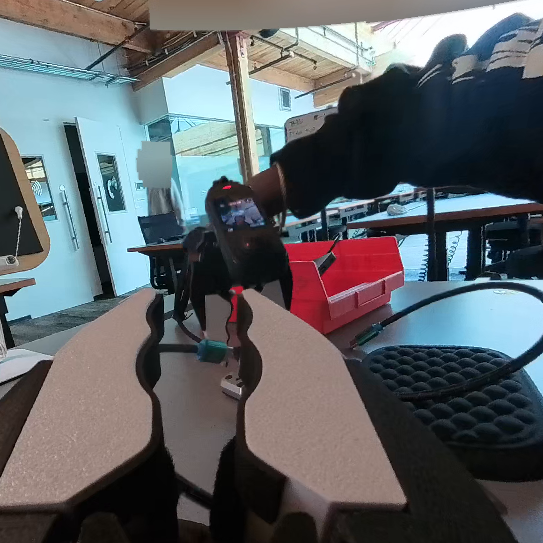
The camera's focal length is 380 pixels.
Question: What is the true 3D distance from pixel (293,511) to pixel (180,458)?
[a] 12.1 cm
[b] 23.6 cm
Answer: b

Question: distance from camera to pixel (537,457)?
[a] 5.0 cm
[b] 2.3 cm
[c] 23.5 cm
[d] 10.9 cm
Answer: c

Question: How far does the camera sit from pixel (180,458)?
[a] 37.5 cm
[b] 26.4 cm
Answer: b

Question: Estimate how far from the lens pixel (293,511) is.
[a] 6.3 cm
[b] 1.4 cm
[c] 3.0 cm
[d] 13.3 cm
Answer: a

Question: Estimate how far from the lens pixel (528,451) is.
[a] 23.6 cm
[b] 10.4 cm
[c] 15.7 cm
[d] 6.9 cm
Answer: a

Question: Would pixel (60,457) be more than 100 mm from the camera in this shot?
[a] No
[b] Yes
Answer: a

